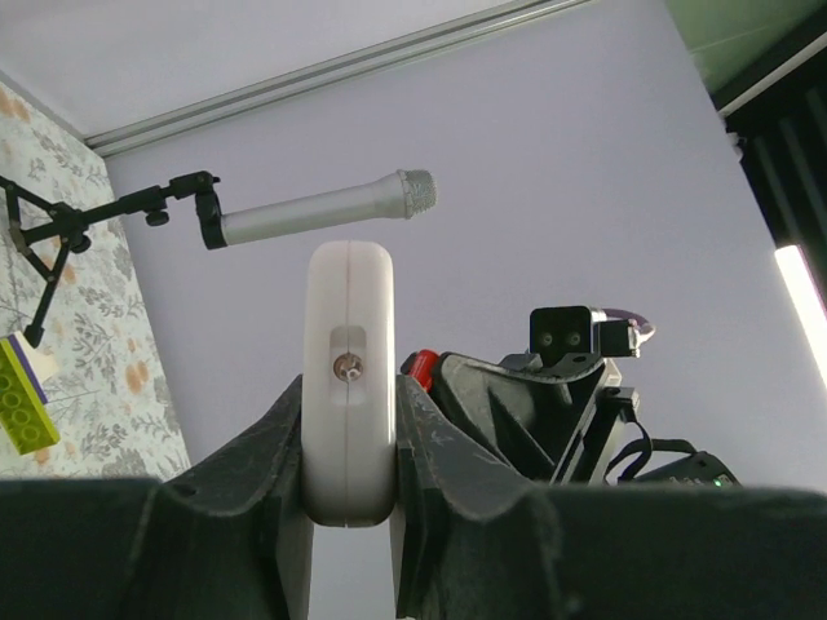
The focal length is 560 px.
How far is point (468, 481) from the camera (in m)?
0.081
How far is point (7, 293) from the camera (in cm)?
51.1
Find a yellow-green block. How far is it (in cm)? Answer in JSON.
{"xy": [12, 386], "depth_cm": 44.2}
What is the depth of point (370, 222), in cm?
87.3
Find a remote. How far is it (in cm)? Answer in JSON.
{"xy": [346, 349], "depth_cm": 10.1}
